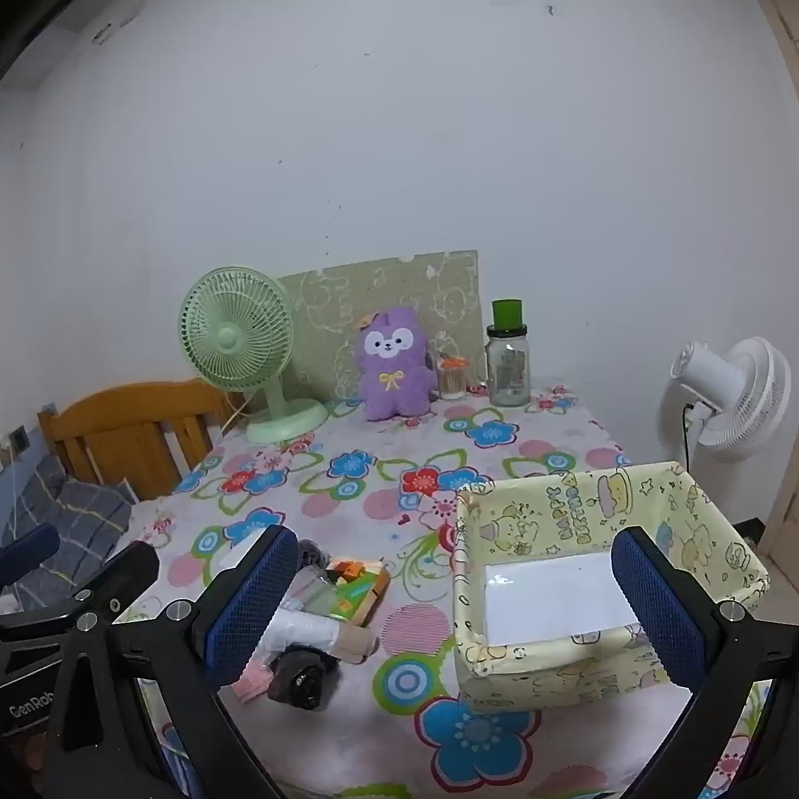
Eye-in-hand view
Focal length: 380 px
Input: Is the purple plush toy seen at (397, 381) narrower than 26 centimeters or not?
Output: yes
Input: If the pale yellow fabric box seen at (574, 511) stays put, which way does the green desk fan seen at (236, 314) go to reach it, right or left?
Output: right
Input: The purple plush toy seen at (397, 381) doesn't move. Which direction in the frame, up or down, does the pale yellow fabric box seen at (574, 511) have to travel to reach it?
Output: up
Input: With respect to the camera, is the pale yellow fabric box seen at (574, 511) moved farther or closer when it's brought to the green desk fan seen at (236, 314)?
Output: farther
